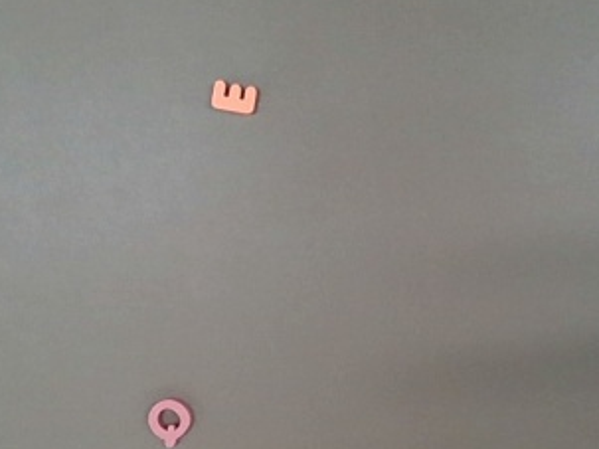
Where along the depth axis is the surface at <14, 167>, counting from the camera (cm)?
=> 59.4 centimetres.
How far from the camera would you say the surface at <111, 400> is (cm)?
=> 59.8 centimetres.
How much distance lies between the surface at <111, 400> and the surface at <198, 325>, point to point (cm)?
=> 9.3 centimetres.
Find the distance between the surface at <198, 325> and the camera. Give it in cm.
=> 59.3 centimetres.
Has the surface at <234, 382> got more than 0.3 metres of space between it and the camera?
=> Yes.
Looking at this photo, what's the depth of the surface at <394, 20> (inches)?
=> 22.8 inches.
